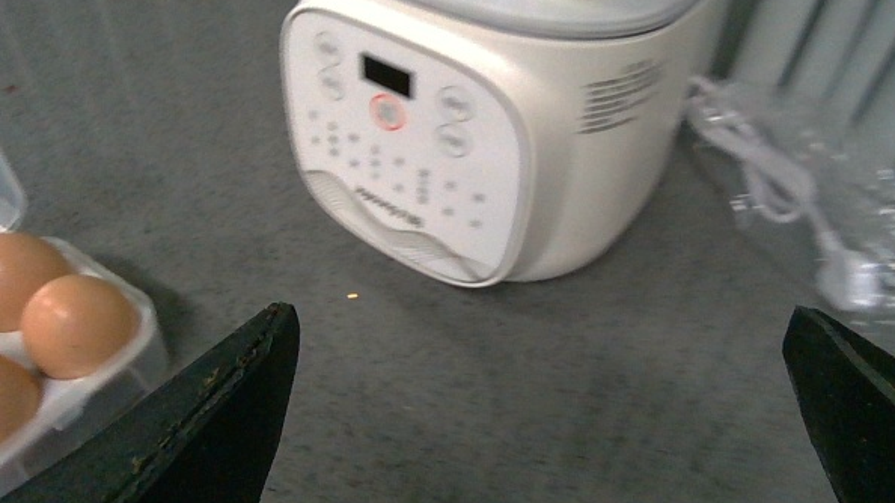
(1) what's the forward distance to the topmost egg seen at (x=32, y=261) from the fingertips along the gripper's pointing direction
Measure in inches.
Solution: 5.5 in
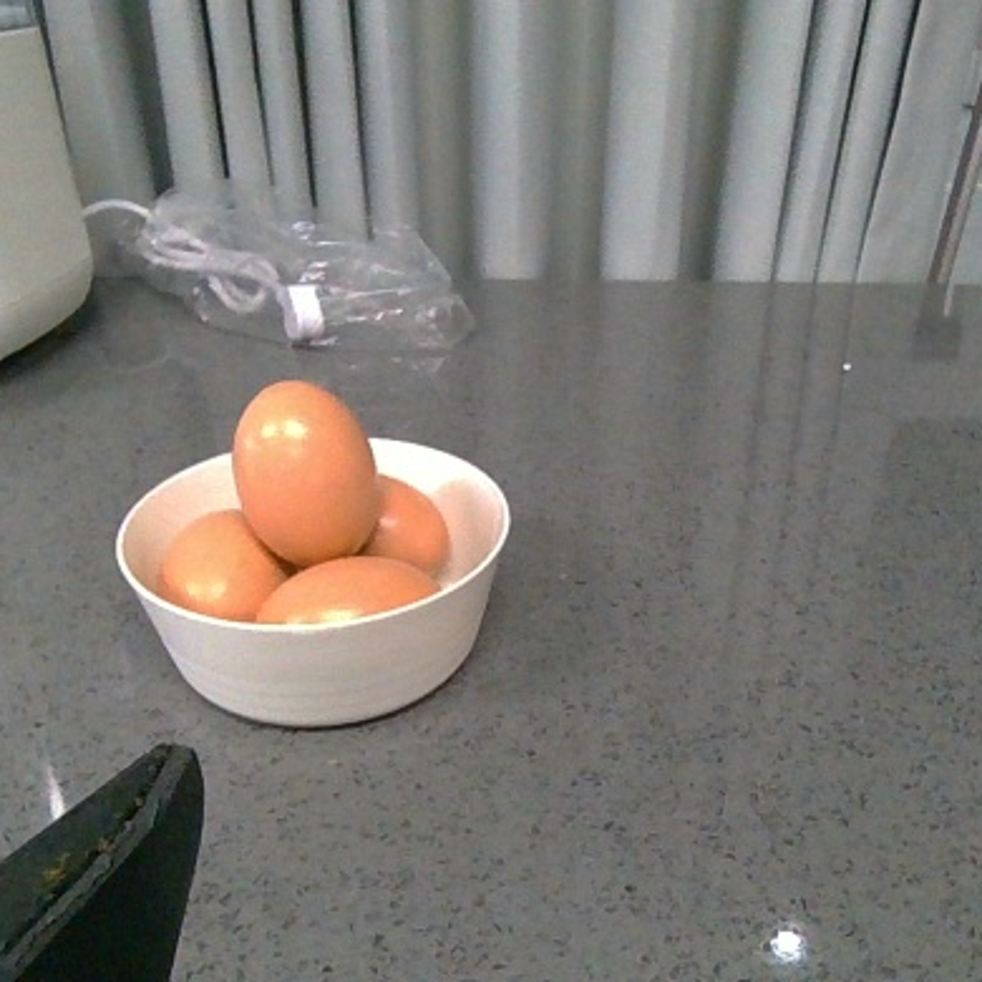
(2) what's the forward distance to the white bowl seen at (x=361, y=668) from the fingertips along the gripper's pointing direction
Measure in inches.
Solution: 5.8 in
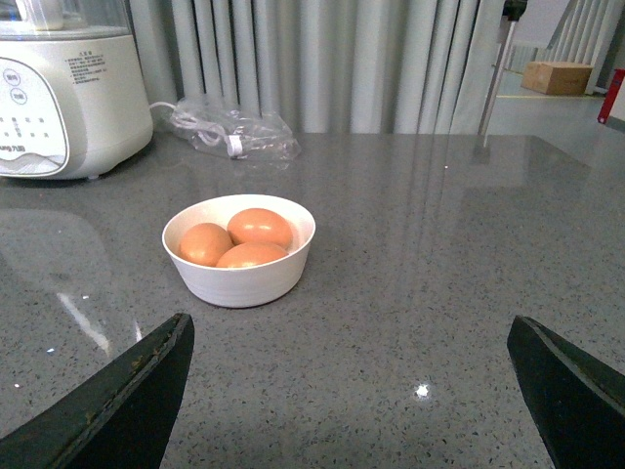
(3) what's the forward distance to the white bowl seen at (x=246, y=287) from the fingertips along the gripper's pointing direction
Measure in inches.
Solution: 5.7 in
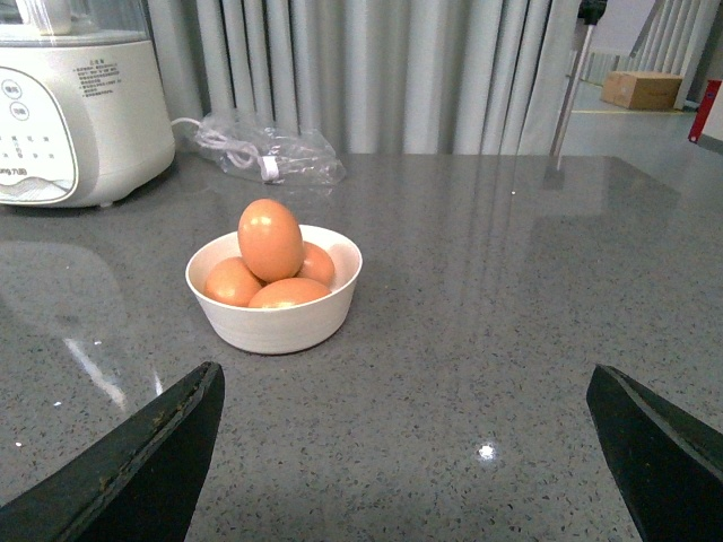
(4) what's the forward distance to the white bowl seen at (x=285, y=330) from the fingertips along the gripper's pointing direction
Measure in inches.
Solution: 5.8 in
